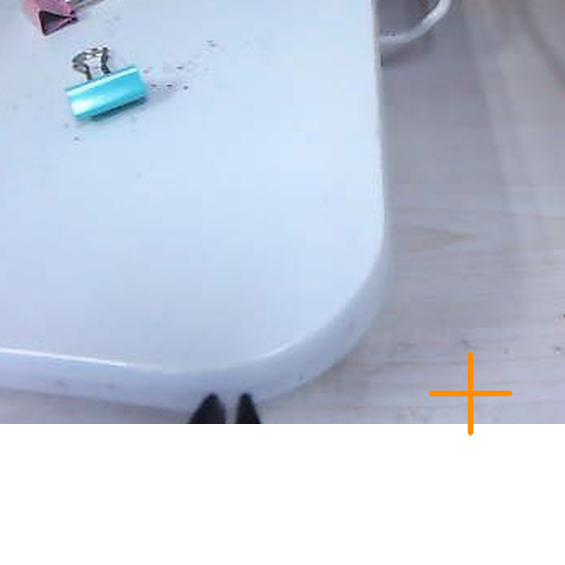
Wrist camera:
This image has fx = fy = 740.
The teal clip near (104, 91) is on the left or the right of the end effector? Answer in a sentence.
The lateral correction needed for the teal clip near (104, 91) is to the left.

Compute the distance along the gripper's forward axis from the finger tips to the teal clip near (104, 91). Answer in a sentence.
The remaining forward travel before the fingers are even with the teal clip near (104, 91) is 16.2cm.

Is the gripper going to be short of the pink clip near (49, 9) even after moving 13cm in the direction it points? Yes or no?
Yes.

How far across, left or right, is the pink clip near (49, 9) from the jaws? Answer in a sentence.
The left/right displacement of the pink clip near (49, 9) relative to the tool tip is 10.4cm left.

